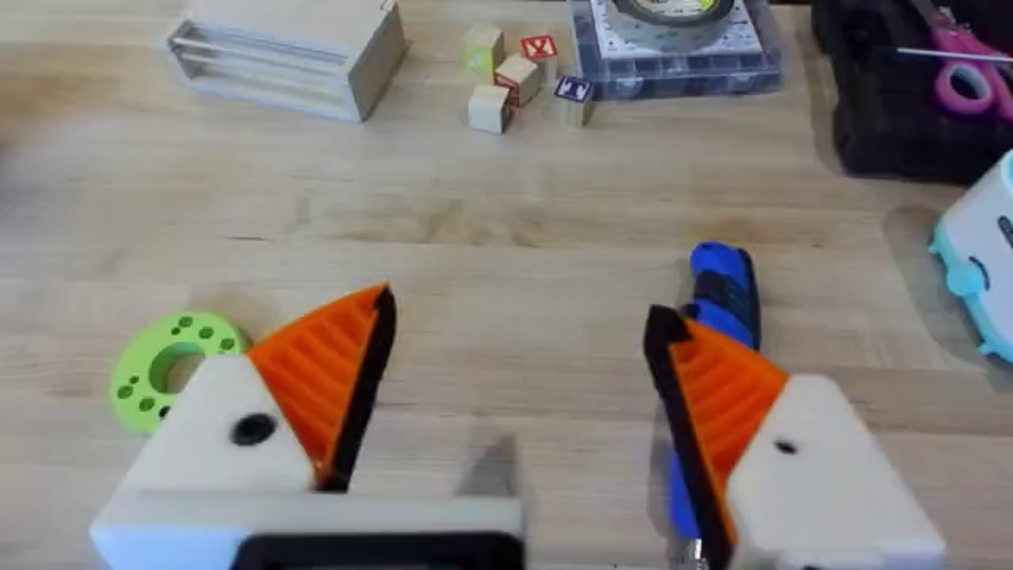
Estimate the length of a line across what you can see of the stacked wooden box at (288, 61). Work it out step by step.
Real size: about 20.3 cm
Endpoints: (178, 61), (401, 61)
Size in the image = 401 - 178 = 223 px
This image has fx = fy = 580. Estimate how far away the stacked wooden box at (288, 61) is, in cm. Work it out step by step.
Depth = focal length * real size / size in the image = 580 * 20.3 / 223 = 52.8 cm
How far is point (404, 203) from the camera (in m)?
0.48
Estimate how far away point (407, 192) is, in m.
0.49
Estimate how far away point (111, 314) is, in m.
0.43
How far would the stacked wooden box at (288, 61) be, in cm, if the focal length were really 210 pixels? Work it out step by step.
Depth = focal length * real size / size in the image = 210 * 20.3 / 223 = 19.1 cm
